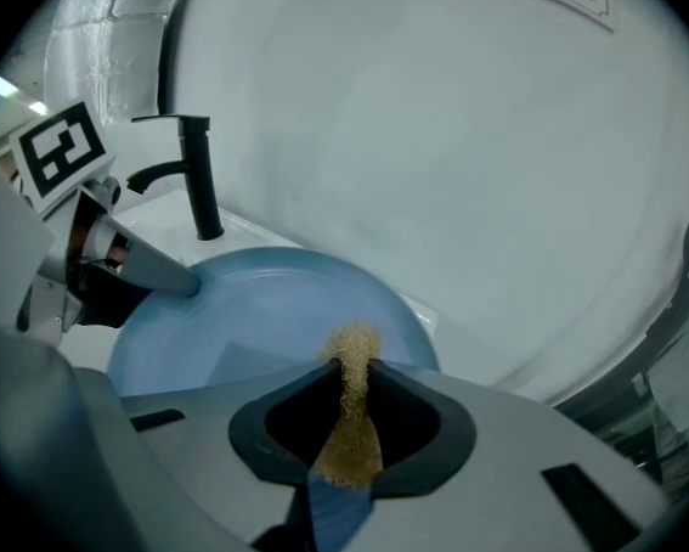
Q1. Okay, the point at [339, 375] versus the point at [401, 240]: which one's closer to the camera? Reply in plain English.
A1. That's the point at [339, 375].

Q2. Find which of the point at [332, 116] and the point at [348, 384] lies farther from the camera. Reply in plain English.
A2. The point at [332, 116].

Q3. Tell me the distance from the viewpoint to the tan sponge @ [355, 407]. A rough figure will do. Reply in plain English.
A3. The depth is 101 mm.

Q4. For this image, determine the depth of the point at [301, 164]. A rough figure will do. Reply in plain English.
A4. 221 mm, roughly.

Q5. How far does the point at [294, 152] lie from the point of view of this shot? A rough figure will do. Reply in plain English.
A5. Roughly 217 mm.

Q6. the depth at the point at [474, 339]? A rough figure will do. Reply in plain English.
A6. Estimated at 203 mm.

